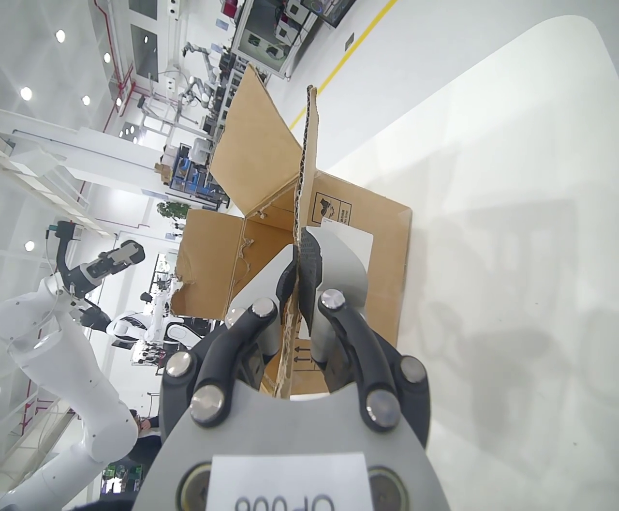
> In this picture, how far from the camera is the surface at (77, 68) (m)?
4.573 meters
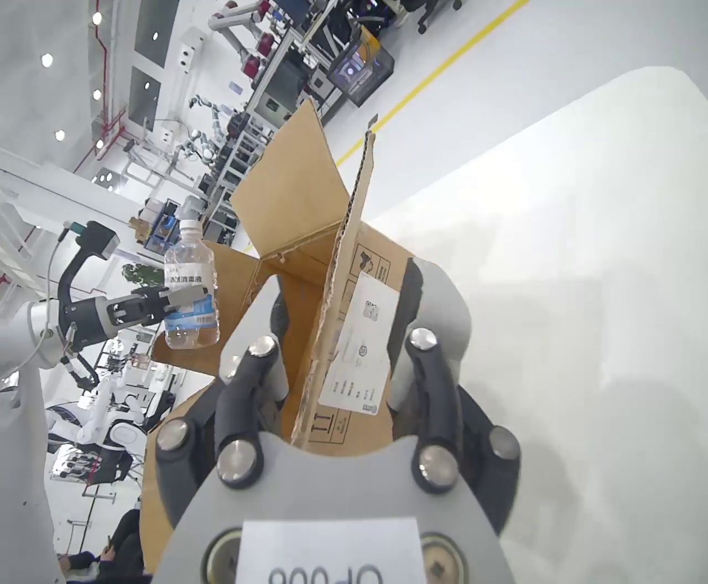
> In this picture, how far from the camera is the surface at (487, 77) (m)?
1.299 meters
